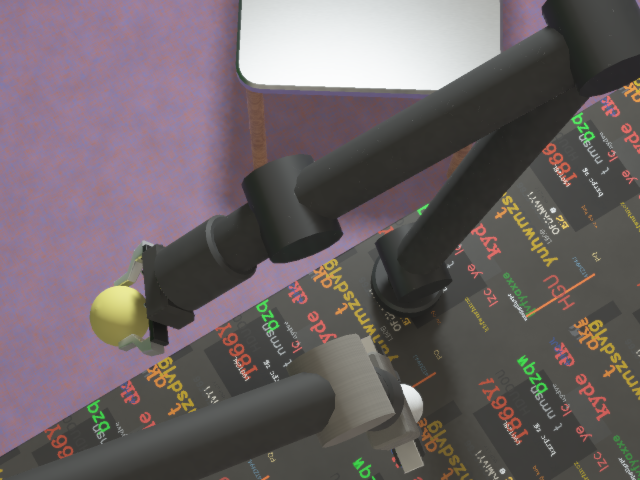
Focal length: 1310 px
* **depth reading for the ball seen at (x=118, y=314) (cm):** 119
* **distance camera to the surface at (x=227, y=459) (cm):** 85
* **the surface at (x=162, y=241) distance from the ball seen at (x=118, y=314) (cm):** 134
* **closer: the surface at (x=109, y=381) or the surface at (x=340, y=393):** surface at (x=340, y=393)
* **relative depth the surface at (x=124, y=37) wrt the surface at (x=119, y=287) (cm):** 143
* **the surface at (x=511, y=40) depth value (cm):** 266
